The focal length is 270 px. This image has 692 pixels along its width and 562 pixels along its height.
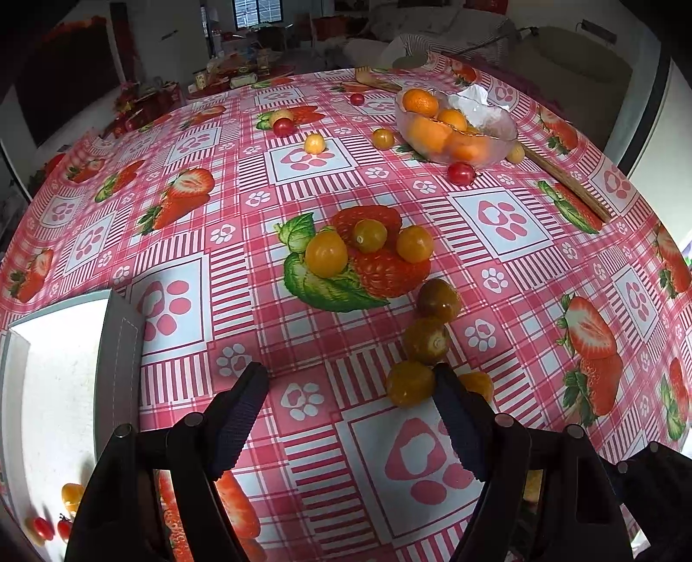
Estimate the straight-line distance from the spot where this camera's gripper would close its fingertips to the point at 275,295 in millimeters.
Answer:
54

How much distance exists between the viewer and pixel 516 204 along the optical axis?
188 mm

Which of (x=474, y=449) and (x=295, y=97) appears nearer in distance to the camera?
(x=474, y=449)

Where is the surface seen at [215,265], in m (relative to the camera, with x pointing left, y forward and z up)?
(0.085, 0.155, 0.019)

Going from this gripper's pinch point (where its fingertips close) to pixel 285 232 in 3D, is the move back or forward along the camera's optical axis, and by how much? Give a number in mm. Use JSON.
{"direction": "forward", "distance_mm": 36}

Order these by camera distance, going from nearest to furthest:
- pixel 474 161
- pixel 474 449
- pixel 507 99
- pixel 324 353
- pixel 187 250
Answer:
pixel 474 449 → pixel 324 353 → pixel 187 250 → pixel 474 161 → pixel 507 99

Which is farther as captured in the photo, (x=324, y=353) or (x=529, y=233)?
(x=529, y=233)

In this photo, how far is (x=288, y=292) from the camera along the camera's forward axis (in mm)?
144

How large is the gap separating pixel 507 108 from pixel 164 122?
0.568 metres

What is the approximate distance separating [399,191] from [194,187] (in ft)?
0.595

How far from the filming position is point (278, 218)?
17.4cm

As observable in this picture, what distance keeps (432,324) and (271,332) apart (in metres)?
0.079

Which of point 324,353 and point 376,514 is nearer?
point 376,514

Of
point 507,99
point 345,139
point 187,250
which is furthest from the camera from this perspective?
point 507,99

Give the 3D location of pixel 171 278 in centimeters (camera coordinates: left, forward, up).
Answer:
(11.7, 14.9, 1.2)

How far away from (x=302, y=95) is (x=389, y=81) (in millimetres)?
178

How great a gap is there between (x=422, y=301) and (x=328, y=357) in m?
0.053

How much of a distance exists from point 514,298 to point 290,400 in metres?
0.139

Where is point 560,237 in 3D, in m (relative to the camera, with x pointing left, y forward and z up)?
(-0.180, 0.170, 0.050)

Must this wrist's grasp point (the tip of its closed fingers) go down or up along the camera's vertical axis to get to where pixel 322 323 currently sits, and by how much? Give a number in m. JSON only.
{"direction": "up", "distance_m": 0.021}

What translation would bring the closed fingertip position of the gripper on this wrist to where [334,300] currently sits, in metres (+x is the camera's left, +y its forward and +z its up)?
(0.007, 0.010, 0.032)

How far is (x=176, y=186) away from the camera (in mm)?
204

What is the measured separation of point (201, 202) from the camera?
0.188 meters

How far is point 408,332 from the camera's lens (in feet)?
0.384

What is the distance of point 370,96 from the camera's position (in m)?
0.320

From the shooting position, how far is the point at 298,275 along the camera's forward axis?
0.149 m

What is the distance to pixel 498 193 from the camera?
195 mm
